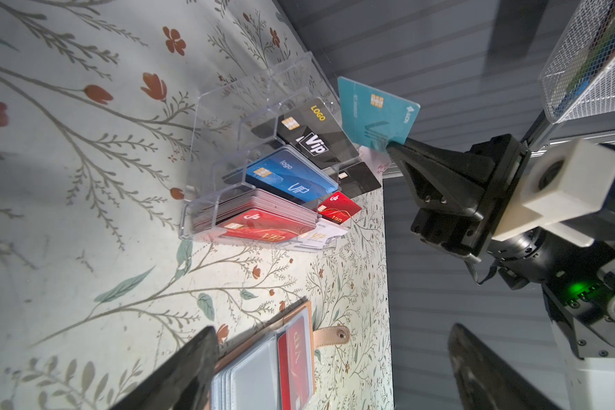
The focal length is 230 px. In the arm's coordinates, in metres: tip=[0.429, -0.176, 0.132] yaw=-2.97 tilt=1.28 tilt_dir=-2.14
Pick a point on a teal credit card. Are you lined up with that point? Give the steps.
Teal credit card: at (378, 116)
Going straight down, the gripper lands at: (152, 324)
Gap right in the picture ≈ 0.046 m
Gap up in the picture ≈ 0.128 m
Picture right, in the arm's axes = (cos(yaw), sin(yaw)) = (cos(-2.97), sin(-2.97)) = (-0.985, -0.171)
Picture up, in the arm's axes = (-sin(yaw), cos(yaw)) = (0.171, -0.985)
Move = gap right × picture right + gap up × picture up = 0.046 × (-0.985, -0.171) + 0.128 × (0.171, -0.985) = (-0.023, -0.134) m
Goal = tip + move = (0.429, -0.176) + (-0.023, -0.134) = (0.406, -0.310) m
Length of the move = √((-0.023)² + (-0.134)²) = 0.136 m
Lined up (within 0.02 m)? 0.136 ≥ 0.02, so no
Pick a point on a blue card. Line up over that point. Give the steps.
Blue card: at (282, 173)
Going straight down, the gripper lands at: (152, 324)
Gap right in the picture ≈ 0.034 m
Gap up in the picture ≈ 0.095 m
Picture right, in the arm's axes = (cos(yaw), sin(yaw)) = (cos(-2.97), sin(-2.97)) = (-0.985, -0.171)
Picture up, in the arm's axes = (-sin(yaw), cos(yaw)) = (0.171, -0.985)
Move = gap right × picture right + gap up × picture up = 0.034 × (-0.985, -0.171) + 0.095 × (0.171, -0.985) = (-0.017, -0.099) m
Goal = tip + move = (0.429, -0.176) + (-0.017, -0.099) = (0.412, -0.275) m
Length of the move = √((-0.017)² + (-0.099)²) = 0.100 m
Lined up already (within 0.02 m)? 0.100 ≥ 0.02, so no
